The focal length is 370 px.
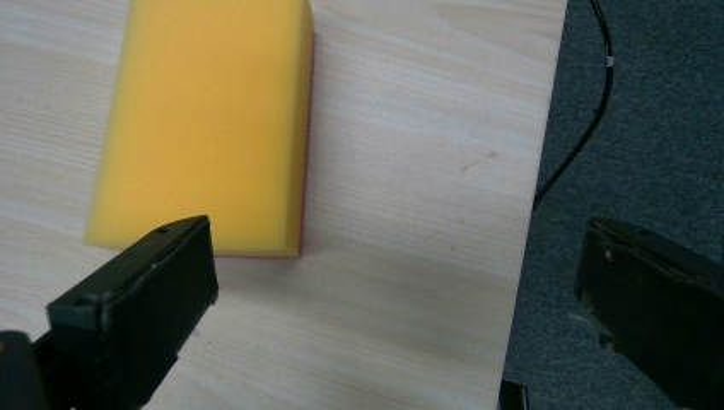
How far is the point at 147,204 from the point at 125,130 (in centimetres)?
3.0

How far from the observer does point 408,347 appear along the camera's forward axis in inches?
5.60

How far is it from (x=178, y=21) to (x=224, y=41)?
21 mm

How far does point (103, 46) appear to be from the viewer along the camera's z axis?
180 millimetres

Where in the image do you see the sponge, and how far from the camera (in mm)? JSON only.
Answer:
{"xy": [205, 120], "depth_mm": 131}

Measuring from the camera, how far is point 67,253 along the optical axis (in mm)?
158

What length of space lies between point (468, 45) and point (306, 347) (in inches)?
5.88

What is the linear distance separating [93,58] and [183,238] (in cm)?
15.7

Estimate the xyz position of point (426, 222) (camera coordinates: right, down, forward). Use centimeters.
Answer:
(2.7, 0.7, 15.3)

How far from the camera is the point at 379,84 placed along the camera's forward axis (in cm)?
16.8

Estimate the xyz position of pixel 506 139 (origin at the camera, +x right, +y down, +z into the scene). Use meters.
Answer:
(0.062, -0.029, 0.158)

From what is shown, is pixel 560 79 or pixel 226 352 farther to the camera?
pixel 560 79

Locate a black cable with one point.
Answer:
[589,128]

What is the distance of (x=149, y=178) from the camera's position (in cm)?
12.7

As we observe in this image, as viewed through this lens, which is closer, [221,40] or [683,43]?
[221,40]

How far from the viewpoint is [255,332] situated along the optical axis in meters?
0.146

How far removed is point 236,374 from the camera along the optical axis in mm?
143

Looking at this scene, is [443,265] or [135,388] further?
[443,265]

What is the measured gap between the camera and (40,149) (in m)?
0.169
